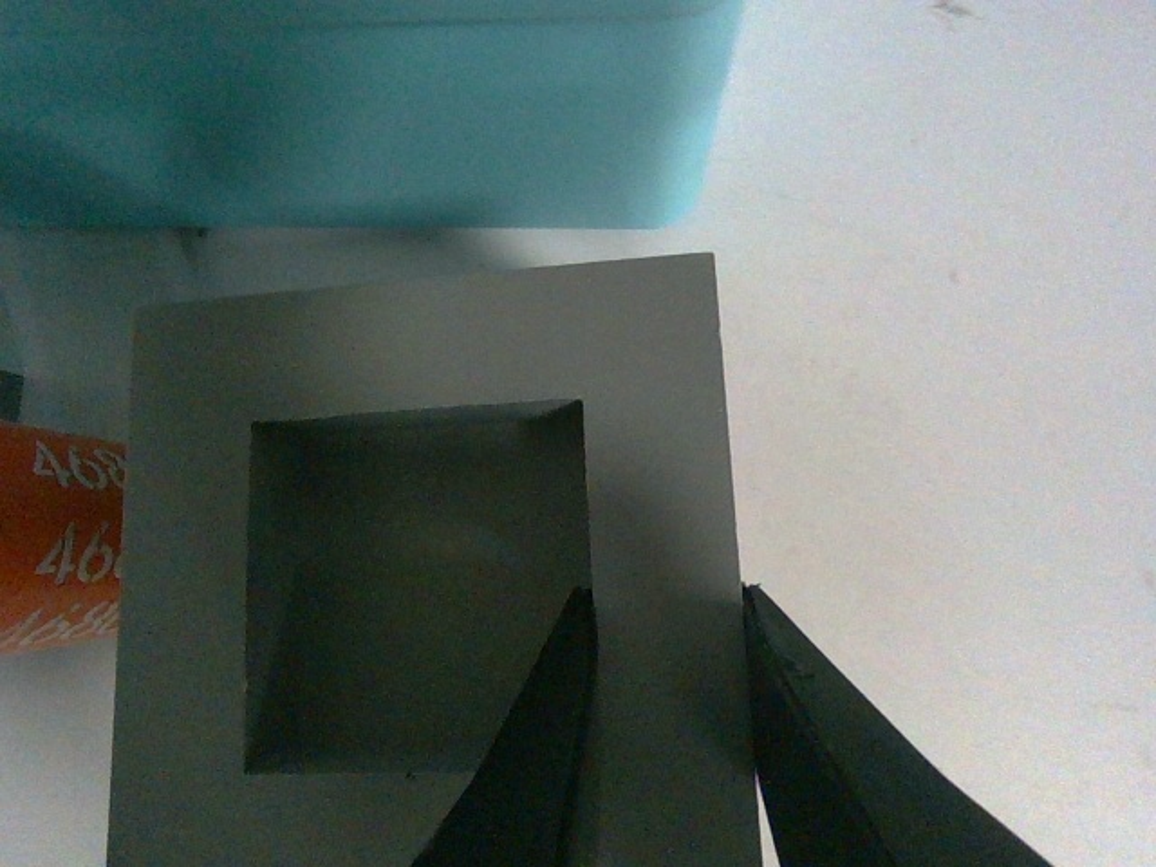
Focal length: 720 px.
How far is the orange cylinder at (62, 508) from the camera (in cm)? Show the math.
Actual size ~ 4.3 cm
Opposite edges: (62, 434), (62, 643)
Size in the image = 643 - 434 = 209 px
Distance = focal length * actual size / size in the image = 720 * 4.3 / 209 = 14.8 cm
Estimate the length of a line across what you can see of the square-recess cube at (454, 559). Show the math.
Actual size ~ 8.5 cm
Opposite edges: (129, 559), (736, 559)
Size in the image = 736 - 129 = 607 px
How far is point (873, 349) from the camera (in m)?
0.19
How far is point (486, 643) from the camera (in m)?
0.11
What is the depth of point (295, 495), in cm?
11.2
